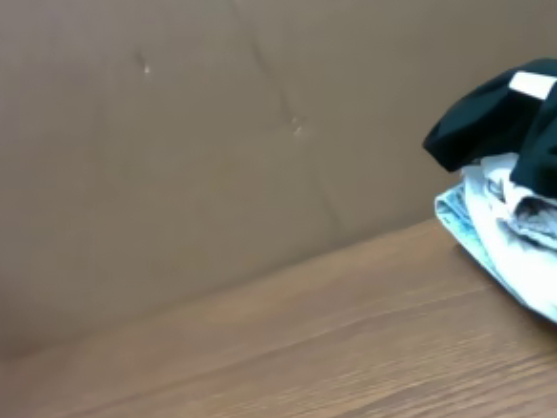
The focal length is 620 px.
1. Is distance camera to the plain brown panel at [61, 94] smaller than 140 cm?
Yep
2. How far off is the point at [273, 333] from whoever took this picture? Answer in a sentence.
Along the camera's viewing axis, the point at [273, 333] is 55.0 cm out.
3. Less than 90 cm from the camera: is that where the point at [84, 46] is?
Yep
4. In this image, which is closer: the point at [0, 315] or the point at [79, 84]? Answer in a sentence.
The nearer to the camera, of the point at [0, 315] and the point at [79, 84], is the point at [79, 84].
5. Determine whether the point at [393, 155] is positioned at a distance of less than 90 cm from the camera.
Yep
6. For the log: distance between the plain brown panel at [61, 94] and the point at [79, 84]? Answer in a sentence.
A straight line from the plain brown panel at [61, 94] to the point at [79, 84] would be 2.0 cm long.
7. I'm trying to tell which is farther from the camera, the point at [121, 291] or the point at [33, 20]. Answer in a sentence.
Ranking the point at [121, 291] and the point at [33, 20] by depth, the farther comes out as the point at [121, 291].
